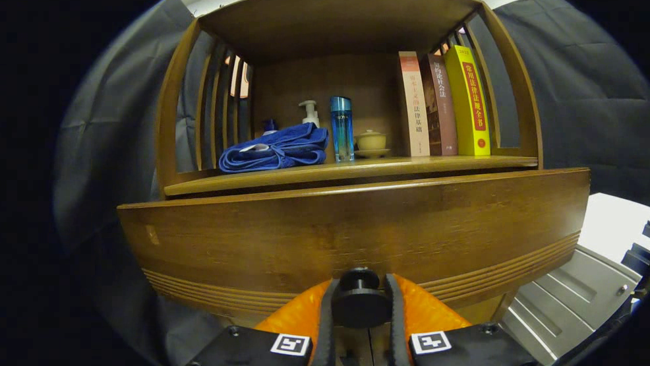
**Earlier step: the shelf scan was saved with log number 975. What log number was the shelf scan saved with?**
The shelf scan was saved with log number 975.

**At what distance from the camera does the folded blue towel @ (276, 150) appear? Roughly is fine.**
0.34 m

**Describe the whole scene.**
A wooden cabinet with slatted sides stands in front of dark hanging fabric, and its shelf holds a blue cloth, bottles, a small lidded cup and a few books. A gripper with orange and black parts and two black-and-white markers reaches in from the bottom. Pale grey furniture can be seen on the right.

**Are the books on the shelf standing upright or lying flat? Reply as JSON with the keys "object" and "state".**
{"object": "books", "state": "upright"}

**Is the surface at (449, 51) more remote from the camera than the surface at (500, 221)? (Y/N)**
Y

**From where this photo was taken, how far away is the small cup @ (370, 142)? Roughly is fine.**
0.49 m

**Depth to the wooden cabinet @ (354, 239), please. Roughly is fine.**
0.15 m

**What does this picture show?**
A gripper is in front of a wooden cabinet whose shelf holds a blue cloth, a few bottles, a small lidded cup and some books.

